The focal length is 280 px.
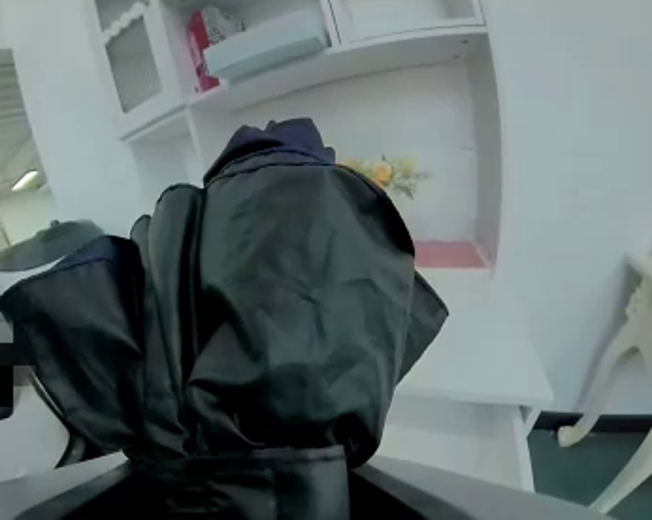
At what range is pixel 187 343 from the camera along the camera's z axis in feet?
0.232

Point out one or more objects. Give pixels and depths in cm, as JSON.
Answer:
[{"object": "black folded fabric umbrella", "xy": [259, 298], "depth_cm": 7.3}]

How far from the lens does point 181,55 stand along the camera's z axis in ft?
2.088

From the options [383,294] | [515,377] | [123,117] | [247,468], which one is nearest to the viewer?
[247,468]

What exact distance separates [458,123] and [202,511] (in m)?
0.907

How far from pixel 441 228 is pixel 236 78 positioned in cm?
66.9

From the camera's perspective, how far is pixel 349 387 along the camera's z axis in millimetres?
75

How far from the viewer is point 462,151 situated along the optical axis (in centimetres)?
76.9

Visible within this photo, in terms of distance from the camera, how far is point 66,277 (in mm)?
64

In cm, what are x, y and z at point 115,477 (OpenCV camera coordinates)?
(-5.8, 6.2, 5.2)

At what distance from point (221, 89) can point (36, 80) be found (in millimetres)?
1434

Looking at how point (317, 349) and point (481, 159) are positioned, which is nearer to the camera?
point (317, 349)

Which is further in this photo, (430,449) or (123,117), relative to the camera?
(123,117)

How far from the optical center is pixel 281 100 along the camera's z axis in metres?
0.828

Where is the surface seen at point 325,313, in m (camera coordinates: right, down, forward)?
(0.000, 0.015, 0.078)

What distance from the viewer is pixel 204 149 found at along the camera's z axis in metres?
0.719

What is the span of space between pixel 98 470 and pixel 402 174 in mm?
638

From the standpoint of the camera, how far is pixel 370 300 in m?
0.084
